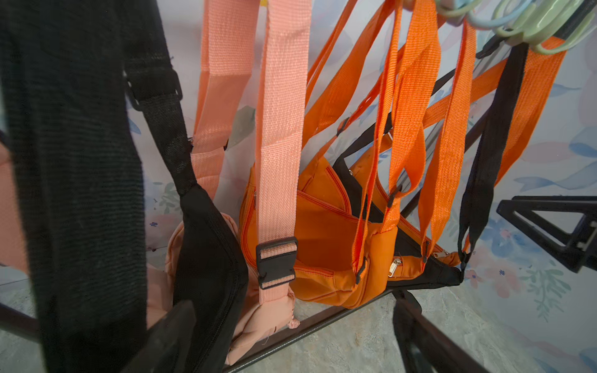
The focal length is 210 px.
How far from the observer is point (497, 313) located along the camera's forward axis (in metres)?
0.566

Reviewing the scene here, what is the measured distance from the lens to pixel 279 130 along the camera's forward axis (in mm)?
133

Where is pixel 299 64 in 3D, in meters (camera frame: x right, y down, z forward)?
(0.003, -0.069, 0.123)

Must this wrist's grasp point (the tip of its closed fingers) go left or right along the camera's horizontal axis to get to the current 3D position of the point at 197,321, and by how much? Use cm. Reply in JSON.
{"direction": "left", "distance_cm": 6.8}

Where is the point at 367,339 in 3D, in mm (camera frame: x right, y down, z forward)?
(148, 281, 418)

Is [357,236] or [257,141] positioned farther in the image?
[357,236]

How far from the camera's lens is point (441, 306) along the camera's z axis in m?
0.503

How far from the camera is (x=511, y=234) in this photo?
52.1 cm

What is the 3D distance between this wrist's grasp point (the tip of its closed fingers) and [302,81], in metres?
0.117

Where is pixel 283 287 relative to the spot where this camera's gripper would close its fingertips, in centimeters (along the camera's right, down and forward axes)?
(-0.9, 2.3, 7.3)

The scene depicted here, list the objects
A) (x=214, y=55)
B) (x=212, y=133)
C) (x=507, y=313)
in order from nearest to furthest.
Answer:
1. (x=214, y=55)
2. (x=212, y=133)
3. (x=507, y=313)

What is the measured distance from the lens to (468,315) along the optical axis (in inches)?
19.76

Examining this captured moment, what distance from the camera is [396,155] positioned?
0.200m

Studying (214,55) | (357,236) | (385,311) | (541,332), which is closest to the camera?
(214,55)

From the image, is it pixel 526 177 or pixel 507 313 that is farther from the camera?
pixel 507 313

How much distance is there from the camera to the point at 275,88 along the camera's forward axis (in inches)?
4.81

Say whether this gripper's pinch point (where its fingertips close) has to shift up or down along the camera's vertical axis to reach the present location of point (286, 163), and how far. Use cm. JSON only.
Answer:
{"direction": "up", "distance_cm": 6.8}

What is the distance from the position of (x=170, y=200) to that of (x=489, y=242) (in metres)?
0.793

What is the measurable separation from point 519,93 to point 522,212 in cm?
12.3

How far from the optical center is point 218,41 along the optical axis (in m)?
0.151

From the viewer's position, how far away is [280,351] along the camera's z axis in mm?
373

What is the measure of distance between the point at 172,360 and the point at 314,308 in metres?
0.404

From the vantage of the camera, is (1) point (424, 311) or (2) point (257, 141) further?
(1) point (424, 311)

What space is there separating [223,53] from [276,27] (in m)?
0.068

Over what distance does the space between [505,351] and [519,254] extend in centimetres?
21.1

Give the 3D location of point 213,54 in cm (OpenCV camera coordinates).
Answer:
(-6.0, -9.5, 15.5)

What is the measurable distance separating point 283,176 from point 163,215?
37.9cm
